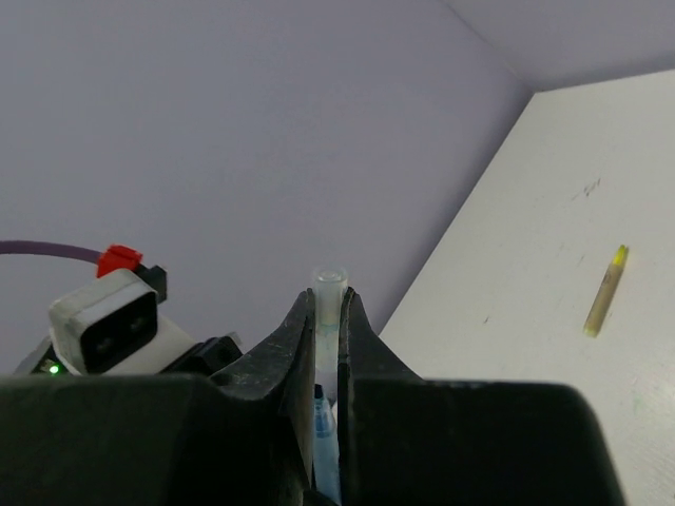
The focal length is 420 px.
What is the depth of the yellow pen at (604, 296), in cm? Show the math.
Actual size ≈ 10.6 cm
Endpoints: (589, 335), (625, 245)
Apparent size = √((625 − 589)² + (335 − 245)²) = 97 px
Depth = focal length × actual size / apparent size = 420 × 10.6 / 97 = 45.9 cm
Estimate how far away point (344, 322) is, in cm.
11.3
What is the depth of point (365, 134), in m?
0.723
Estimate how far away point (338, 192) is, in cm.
73.2
